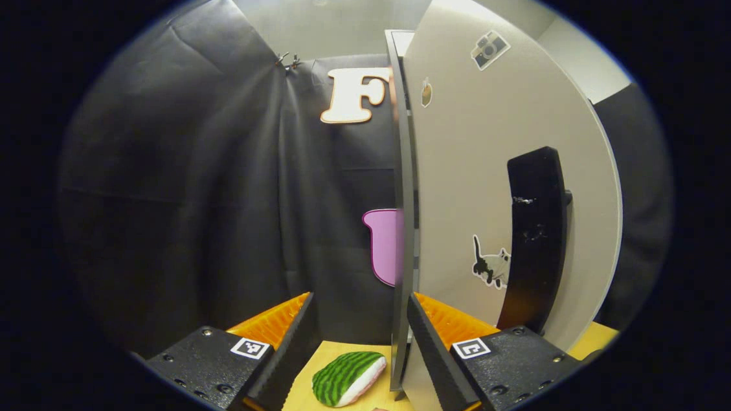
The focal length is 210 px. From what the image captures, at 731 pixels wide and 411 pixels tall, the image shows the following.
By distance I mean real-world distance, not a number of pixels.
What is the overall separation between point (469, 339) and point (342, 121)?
2.267 ft

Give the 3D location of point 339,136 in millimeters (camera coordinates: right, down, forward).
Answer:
(-83, -253, 628)

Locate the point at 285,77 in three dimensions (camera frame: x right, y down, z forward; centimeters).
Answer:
(-33.8, -62.1, 67.9)

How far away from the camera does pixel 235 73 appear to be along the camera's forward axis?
37.8 cm

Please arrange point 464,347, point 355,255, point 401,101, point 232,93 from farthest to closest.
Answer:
point 355,255 > point 232,93 > point 401,101 > point 464,347

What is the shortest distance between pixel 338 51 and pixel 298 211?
0.827 meters

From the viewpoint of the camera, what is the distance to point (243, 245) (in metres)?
0.431

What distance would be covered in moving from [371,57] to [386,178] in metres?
0.612

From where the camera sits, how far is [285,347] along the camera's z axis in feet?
0.226

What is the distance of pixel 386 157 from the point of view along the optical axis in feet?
1.996

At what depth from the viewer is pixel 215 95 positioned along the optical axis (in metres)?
0.329

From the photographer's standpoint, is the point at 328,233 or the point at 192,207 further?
the point at 328,233

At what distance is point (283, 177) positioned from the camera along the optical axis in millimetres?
612

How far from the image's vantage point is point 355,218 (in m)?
0.612

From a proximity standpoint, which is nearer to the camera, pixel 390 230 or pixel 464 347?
pixel 464 347

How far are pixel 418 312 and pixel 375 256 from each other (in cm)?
49.3

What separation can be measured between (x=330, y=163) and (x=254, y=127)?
27.2 cm

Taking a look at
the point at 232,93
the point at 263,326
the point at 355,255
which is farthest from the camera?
the point at 355,255

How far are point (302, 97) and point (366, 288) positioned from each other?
80.8 centimetres

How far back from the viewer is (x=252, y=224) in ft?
1.561

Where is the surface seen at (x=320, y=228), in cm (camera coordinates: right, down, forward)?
(-13.7, 7.9, 62.2)

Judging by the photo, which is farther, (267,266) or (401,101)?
(267,266)

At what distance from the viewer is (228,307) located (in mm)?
334
